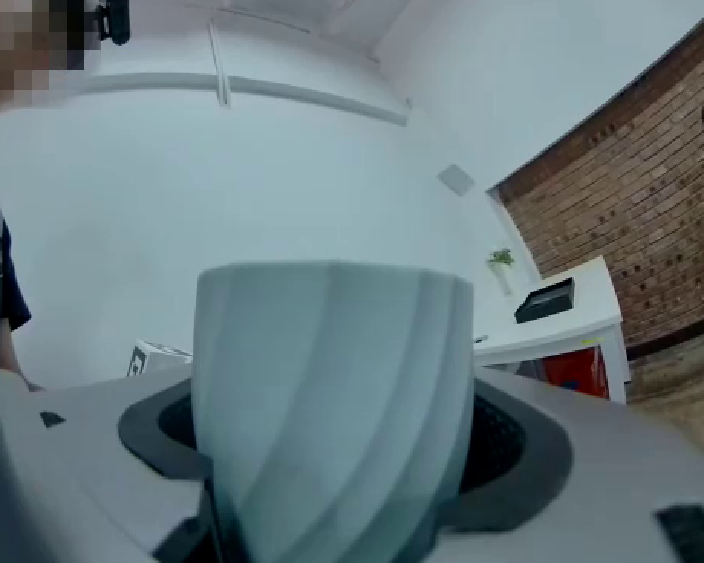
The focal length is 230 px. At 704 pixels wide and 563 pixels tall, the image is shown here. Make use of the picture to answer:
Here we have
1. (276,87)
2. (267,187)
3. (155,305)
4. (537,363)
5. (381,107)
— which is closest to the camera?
(155,305)

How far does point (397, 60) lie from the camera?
53.34 inches

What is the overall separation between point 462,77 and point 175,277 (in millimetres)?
1880

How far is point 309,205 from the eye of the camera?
74.5 centimetres

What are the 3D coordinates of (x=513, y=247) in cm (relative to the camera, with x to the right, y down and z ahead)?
(96.7, -17.5, 122.7)

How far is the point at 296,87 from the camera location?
85.8 centimetres

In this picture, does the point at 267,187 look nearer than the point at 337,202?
Yes

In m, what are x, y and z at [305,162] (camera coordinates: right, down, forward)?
(-0.178, -0.451, 0.794)

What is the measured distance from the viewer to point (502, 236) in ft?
4.095

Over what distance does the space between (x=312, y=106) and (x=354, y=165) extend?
41.5 cm

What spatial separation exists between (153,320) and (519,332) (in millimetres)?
1072

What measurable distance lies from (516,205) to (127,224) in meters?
1.885

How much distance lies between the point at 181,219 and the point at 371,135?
1.051m

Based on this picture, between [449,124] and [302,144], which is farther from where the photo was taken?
[449,124]

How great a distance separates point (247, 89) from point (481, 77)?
1410mm

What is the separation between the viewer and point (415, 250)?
3.181 ft

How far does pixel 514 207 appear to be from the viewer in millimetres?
1295

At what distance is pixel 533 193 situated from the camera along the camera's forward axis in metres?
1.174

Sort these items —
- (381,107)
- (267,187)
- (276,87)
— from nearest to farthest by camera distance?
(267,187) → (276,87) → (381,107)

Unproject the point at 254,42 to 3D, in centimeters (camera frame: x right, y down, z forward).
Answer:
(-54.9, -134.7, 82.2)

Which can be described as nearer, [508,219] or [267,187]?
[267,187]

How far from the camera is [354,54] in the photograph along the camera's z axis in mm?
1349

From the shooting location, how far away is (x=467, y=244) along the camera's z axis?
1234 mm
